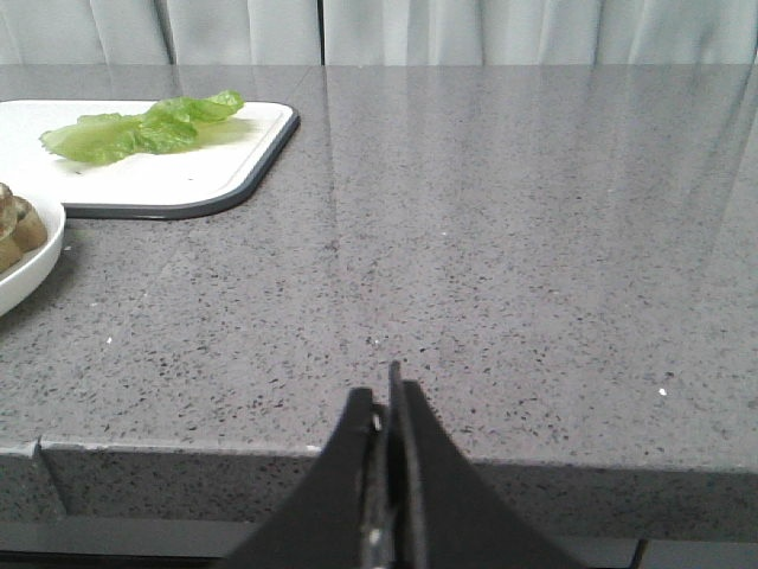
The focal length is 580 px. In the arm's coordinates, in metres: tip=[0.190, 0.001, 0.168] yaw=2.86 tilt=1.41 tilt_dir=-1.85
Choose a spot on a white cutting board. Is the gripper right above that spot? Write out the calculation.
White cutting board: at (204, 180)
Going straight down, the gripper lands: below the picture
Error right in the picture ≈ -0.122 m
Error up in the picture ≈ 0.289 m
Picture right, in the arm's axes = (cos(yaw), sin(yaw)) = (cos(2.86), sin(2.86)) = (-0.961, 0.278)
Picture up, in the arm's axes = (-sin(yaw), cos(yaw)) = (-0.278, -0.961)
Move = error right × picture right + error up × picture up = -0.122 × (-0.961, 0.278) + 0.289 × (-0.278, -0.961) = (0.037, -0.312) m
New position = tip + move = (0.190, 0.001) + (0.037, -0.312) = (0.227, -0.311) m
Distance to move = √(0.037² + (-0.312)²) = 0.314 m
Lined up (within 0.02 m)? 0.314 ≥ 0.02, so no
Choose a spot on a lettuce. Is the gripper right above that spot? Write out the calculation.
Lettuce: at (101, 139)
Going straight down, the gripper lands: below the picture
Error right in the picture ≈ -0.205 m
Error up in the picture ≈ 0.335 m
Picture right, in the arm's axes = (cos(yaw), sin(yaw)) = (cos(2.86), sin(2.86)) = (-0.961, 0.278)
Picture up, in the arm's axes = (-sin(yaw), cos(yaw)) = (-0.278, -0.961)
Move = error right × picture right + error up × picture up = -0.205 × (-0.961, 0.278) + 0.335 × (-0.278, -0.961) = (0.104, -0.379) m
New position = tip + move = (0.190, 0.001) + (0.104, -0.379) = (0.294, -0.378) m
Distance to move = √(0.104² + (-0.379)²) = 0.393 m
Lined up (within 0.02 m)? 0.393 ≥ 0.02, so no
